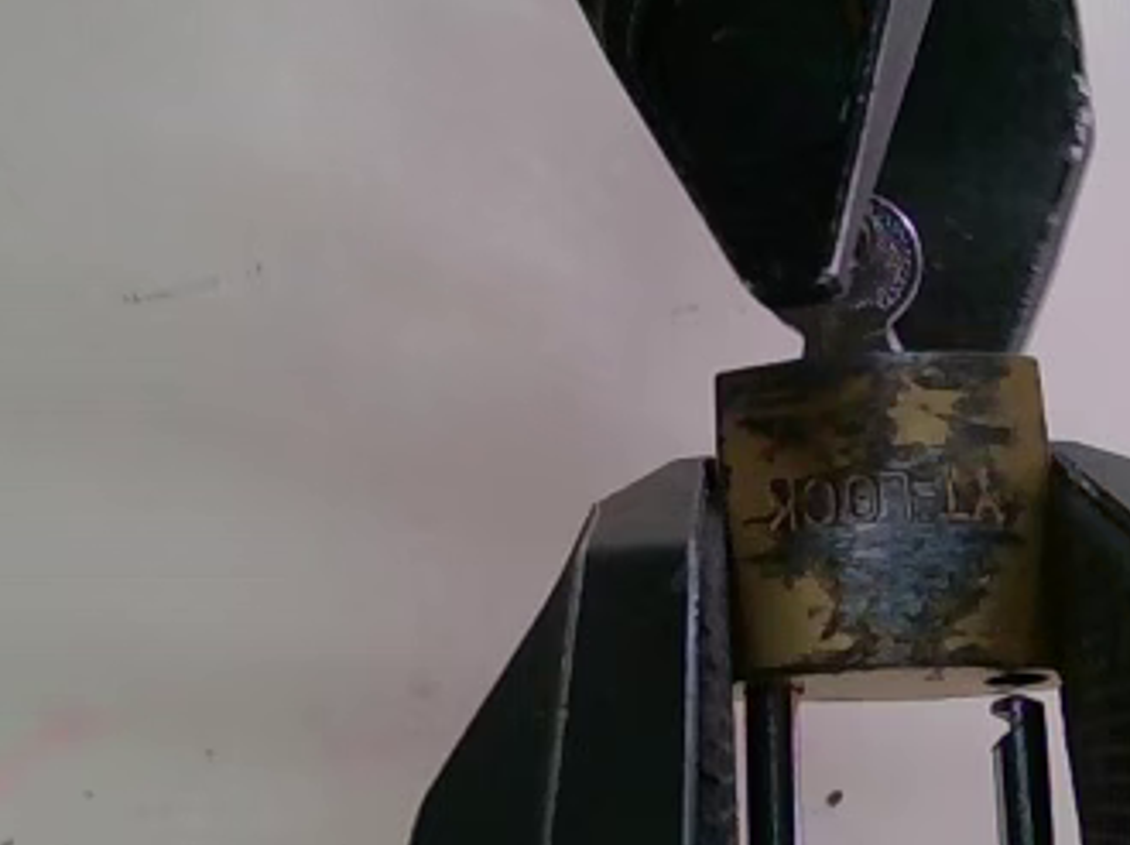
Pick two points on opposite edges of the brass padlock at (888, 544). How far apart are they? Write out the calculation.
Physical span ≈ 2.1 cm
Endpoints: (879, 357), (894, 665)
Apparent span = √((894 − 879)² + (665 − 357)²) = 308 px
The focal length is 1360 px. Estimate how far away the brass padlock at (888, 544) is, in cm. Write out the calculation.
Depth = focal length × physical span ÷ apparent span = 1360 × 2.1 ÷ 308 = 9.3 cm
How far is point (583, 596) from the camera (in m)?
0.077
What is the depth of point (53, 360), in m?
0.174
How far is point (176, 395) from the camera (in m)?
0.183
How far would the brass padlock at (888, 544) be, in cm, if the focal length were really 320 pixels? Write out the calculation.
Depth = focal length × physical span ÷ apparent span = 320 × 2.1 ÷ 308 = 2.2 cm
